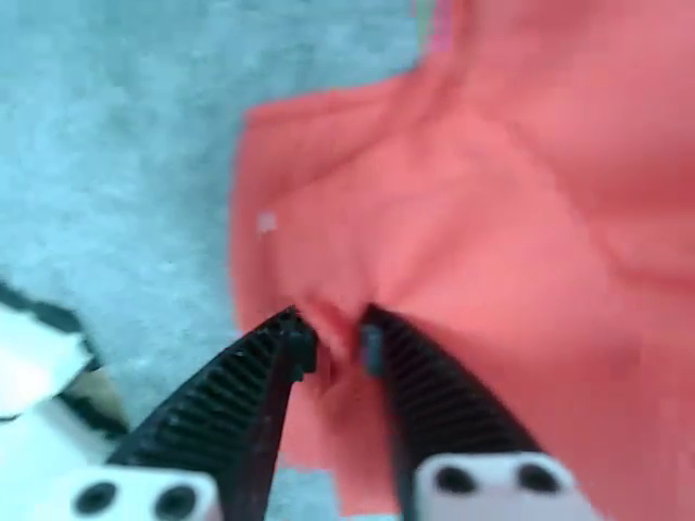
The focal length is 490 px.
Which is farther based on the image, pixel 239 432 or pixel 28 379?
pixel 28 379

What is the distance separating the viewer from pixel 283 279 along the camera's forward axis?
0.120 meters

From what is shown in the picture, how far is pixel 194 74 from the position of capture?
0.316ft

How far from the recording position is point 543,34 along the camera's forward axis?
82 millimetres

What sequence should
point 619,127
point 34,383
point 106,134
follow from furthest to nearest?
point 34,383 → point 106,134 → point 619,127

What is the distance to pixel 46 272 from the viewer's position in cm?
13.6

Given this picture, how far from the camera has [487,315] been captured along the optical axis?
112 millimetres

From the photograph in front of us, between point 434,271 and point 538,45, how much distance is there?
4.8 centimetres

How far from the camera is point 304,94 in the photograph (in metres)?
0.094

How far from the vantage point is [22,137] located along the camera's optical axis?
11.3 cm

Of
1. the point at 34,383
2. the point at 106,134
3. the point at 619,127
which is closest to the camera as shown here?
the point at 619,127

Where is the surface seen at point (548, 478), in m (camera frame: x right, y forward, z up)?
(0.031, 0.075, -0.034)

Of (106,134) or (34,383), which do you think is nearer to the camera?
(106,134)

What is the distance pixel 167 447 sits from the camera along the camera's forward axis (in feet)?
0.273

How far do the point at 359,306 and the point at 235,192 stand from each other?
3.9cm

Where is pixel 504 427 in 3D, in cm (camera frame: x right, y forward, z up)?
(2.8, 8.6, -3.0)

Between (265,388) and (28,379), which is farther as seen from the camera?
(28,379)

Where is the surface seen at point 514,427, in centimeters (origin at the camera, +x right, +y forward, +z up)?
(3.0, 8.6, -3.0)

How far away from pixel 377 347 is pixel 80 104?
0.273 ft

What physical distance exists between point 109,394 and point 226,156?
101 millimetres

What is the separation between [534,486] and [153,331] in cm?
10.6

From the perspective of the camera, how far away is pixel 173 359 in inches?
5.70

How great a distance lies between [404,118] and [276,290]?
0.053 metres
